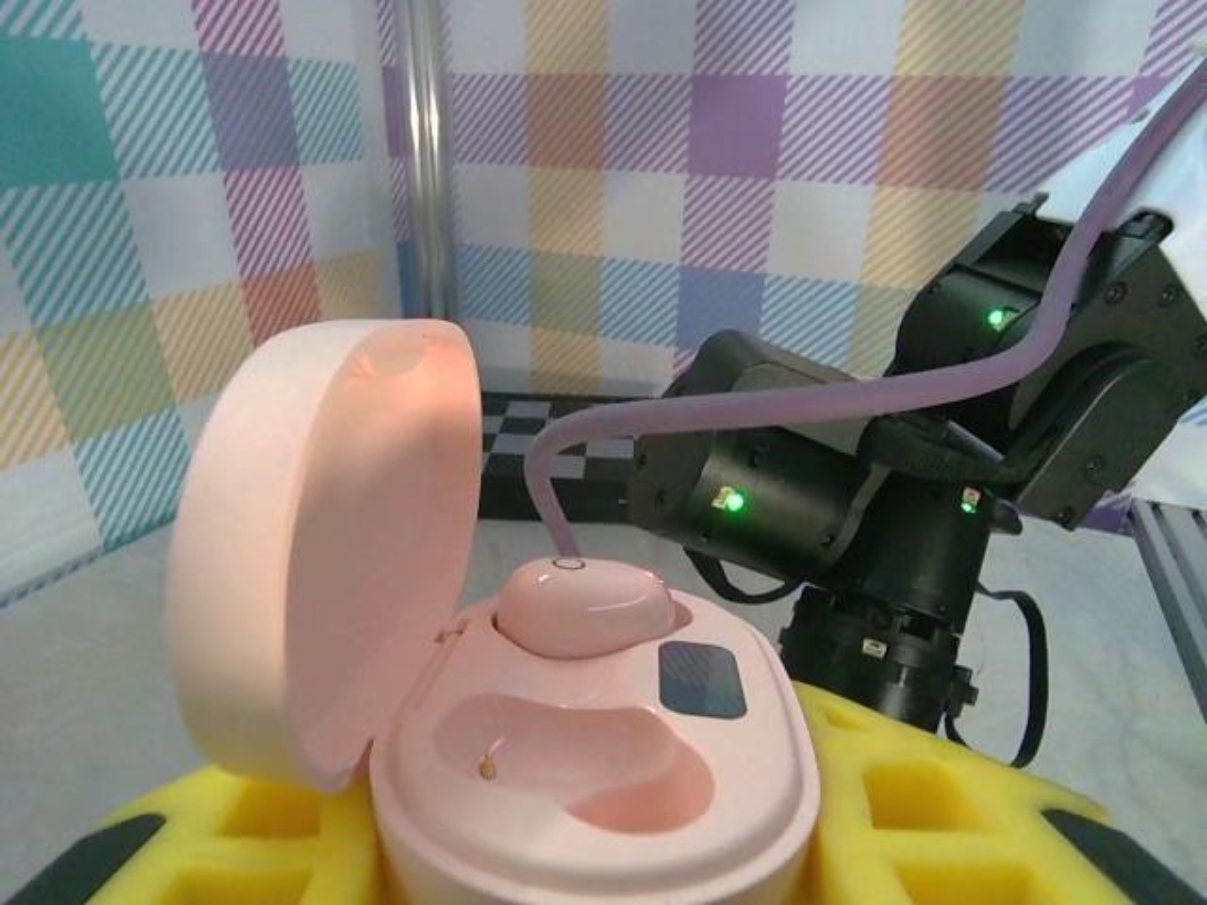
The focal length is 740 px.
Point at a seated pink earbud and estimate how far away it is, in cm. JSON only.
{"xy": [562, 608], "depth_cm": 8.1}
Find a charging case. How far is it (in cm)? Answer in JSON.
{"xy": [647, 772], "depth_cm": 6.4}
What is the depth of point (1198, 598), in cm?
52.0
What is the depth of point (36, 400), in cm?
50.6
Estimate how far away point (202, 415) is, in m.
0.629
